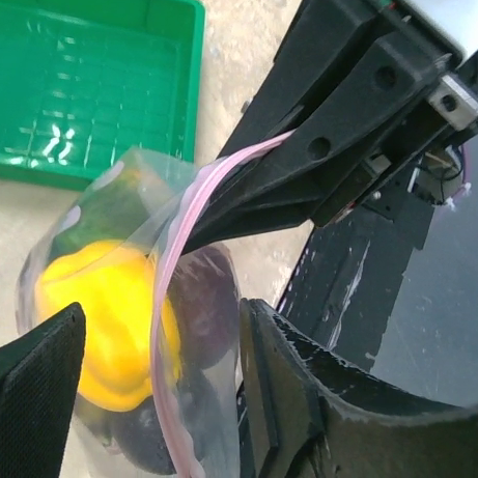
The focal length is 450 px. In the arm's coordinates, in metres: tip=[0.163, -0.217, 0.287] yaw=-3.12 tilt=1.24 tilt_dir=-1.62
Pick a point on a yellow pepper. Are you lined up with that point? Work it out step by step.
Yellow pepper: pixel (104, 322)
Where the gripper would land if lowered vertically: (147, 336)
Gap right in the picture ≈ -0.020 m
Gap up in the picture ≈ 0.006 m
Picture right, in the arm's axes = (cos(yaw), sin(yaw)) = (cos(-3.12), sin(-3.12)) = (-1.000, -0.022)
Picture up, in the arm's axes = (-sin(yaw), cos(yaw)) = (0.022, -1.000)
Move = gap right × picture right + gap up × picture up = -0.020 × (-1.000, -0.022) + 0.006 × (0.022, -1.000) = (0.020, -0.006) m
Goal = tip + move = (0.163, -0.217) + (0.020, -0.006) = (0.183, -0.223) m
Length of the move = √(0.020² + (-0.006)²) = 0.021 m
Lined up (within 0.02 m)? 0.021 ≥ 0.02, so no
